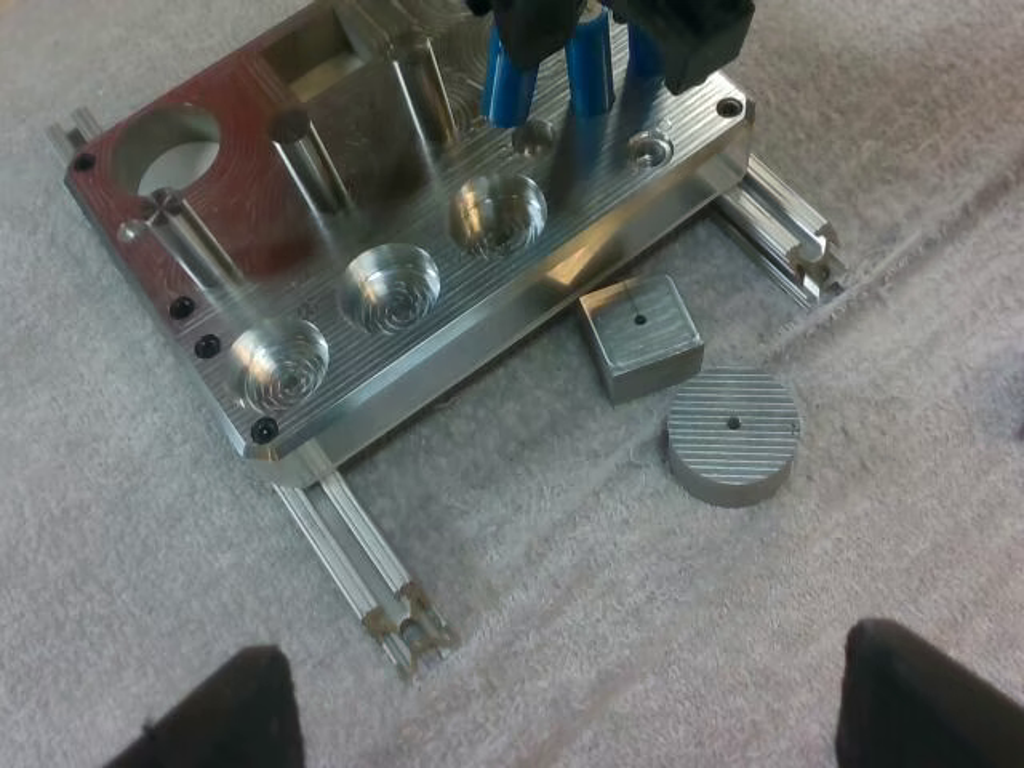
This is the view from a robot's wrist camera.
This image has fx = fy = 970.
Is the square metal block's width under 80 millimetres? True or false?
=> true
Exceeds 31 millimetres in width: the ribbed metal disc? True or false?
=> true
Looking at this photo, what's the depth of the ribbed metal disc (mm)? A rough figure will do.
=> 370 millimetres
